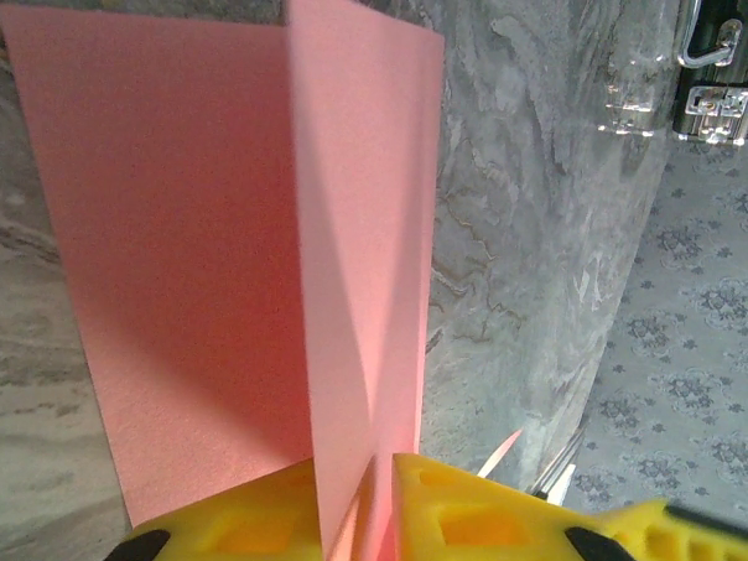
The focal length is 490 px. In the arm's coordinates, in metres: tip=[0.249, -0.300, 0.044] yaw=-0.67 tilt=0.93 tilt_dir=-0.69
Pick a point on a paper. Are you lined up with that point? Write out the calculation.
Paper: pixel (237, 172)
Going straight down, the gripper lands at: (258, 419)
Gap right in the image ≈ 0.001 m
Gap up in the image ≈ 0.055 m
Image right, in the arm's axes = (cos(yaw), sin(yaw)) = (cos(-0.67), sin(-0.67)) = (0.784, -0.621)
Image up, in the arm's axes = (-sin(yaw), cos(yaw)) = (0.621, 0.784)
Move = gap right × image right + gap up × image up = 0.001 × (0.784, -0.621) + 0.055 × (0.621, 0.784) = (0.035, 0.042) m
New position = tip + move = (0.249, -0.300) + (0.035, 0.042) = (0.284, -0.258) m
Distance to move = √(0.035² + 0.042²) = 0.055 m
Lined up (within 0.02 m)? 0.055 ≥ 0.02, so no
